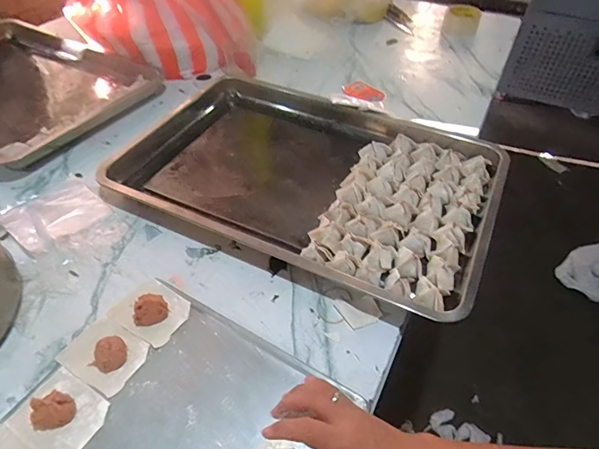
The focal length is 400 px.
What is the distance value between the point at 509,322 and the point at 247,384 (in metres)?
1.241

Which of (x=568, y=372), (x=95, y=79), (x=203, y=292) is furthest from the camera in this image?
(x=568, y=372)

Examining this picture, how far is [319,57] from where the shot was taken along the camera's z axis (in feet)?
3.331

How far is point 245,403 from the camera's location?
1.450 ft

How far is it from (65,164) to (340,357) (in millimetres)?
602

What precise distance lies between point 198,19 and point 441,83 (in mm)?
585

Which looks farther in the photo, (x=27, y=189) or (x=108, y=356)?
(x=27, y=189)

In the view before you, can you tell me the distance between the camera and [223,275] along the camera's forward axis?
562 millimetres

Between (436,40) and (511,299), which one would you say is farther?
(511,299)

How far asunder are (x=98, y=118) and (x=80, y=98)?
0.087 meters

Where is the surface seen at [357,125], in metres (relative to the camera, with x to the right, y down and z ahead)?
(0.112, -0.191, 0.775)

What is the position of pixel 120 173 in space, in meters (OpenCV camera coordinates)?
(-0.293, -0.083, 0.656)

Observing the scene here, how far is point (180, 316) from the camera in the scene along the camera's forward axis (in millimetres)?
508

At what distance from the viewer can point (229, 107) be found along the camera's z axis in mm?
850

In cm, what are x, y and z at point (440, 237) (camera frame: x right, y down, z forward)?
(20.4, 1.9, 58.1)

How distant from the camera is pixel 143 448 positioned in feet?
1.351

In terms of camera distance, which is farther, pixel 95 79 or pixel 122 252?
pixel 95 79

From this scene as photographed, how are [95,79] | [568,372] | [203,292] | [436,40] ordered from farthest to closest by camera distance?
[568,372] > [436,40] > [95,79] > [203,292]

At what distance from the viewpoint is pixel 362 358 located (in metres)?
0.480

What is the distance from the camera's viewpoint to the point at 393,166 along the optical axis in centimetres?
67.7

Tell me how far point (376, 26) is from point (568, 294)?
1072mm

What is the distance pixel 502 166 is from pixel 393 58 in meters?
0.527

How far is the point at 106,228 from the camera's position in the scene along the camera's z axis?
61.5cm
